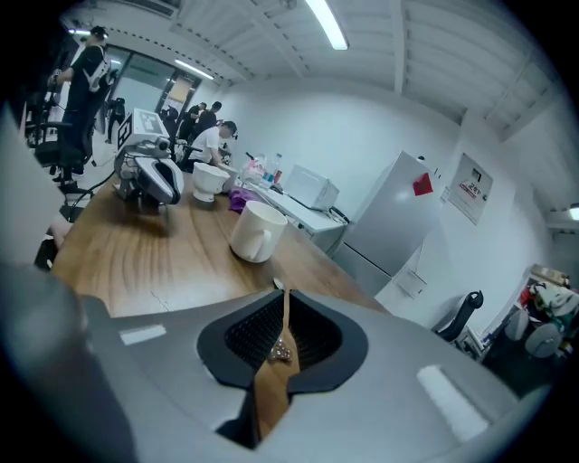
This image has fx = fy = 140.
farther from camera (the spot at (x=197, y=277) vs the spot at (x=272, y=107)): The spot at (x=272, y=107).
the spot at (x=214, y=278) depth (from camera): 7 in.
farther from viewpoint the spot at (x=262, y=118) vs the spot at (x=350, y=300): The spot at (x=262, y=118).
